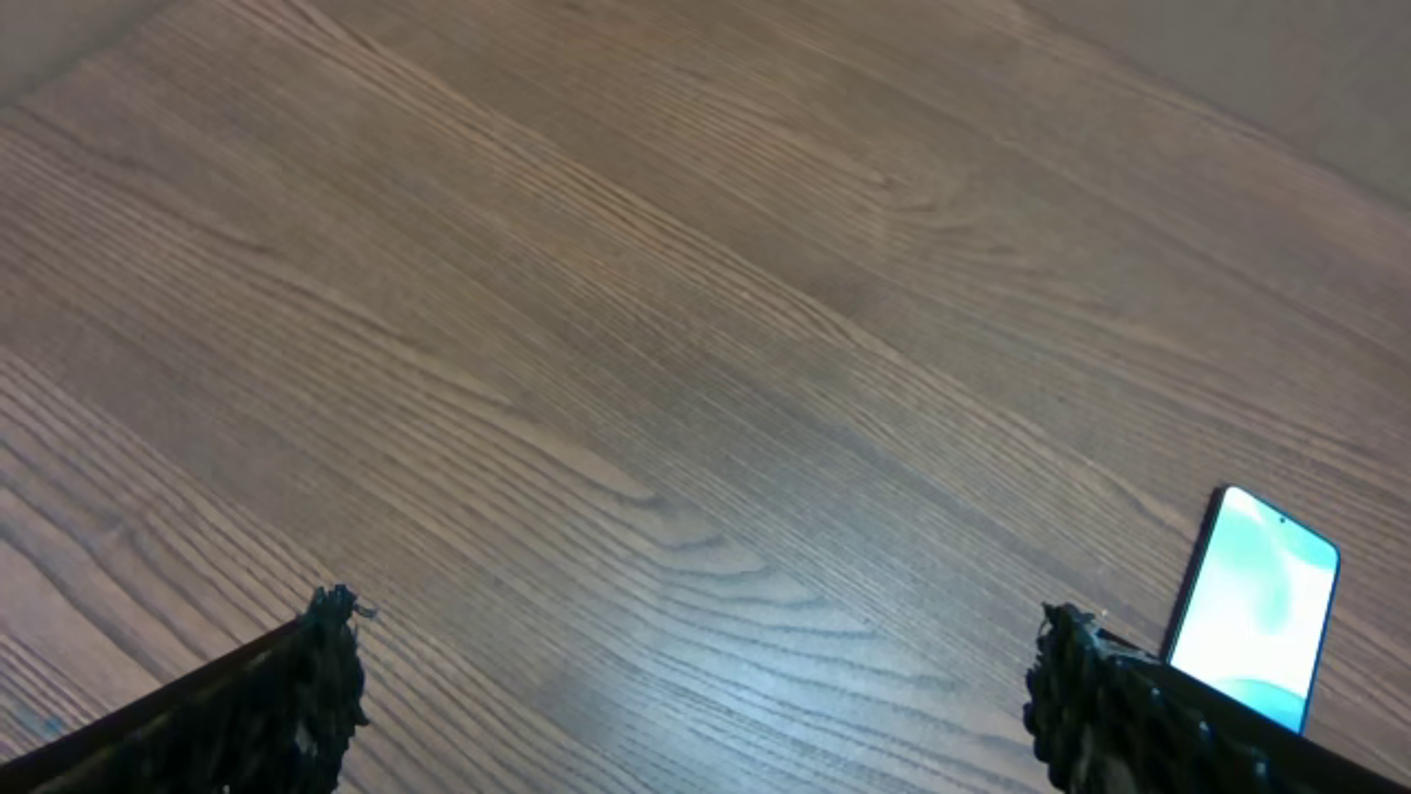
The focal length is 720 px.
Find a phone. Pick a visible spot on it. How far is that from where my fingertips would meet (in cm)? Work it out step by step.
Where the fingertips would meet: at (700, 652), depth ≈ 9.5 cm
Phone: at (1246, 636), depth ≈ 39.5 cm
Ahead = object depth − fingertip depth = 39.5 − 9.5 = 30.0 cm
Right of the fingertips ≈ 30.1 cm
Down from the fingertips ≈ 9.9 cm
Total distance = √(ahead² + right² + down²) = √(30.0² + 30.1² + 9.9²) = 43.6 cm
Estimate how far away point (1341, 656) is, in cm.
40.5
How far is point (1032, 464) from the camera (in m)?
0.43
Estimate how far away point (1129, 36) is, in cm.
61.4
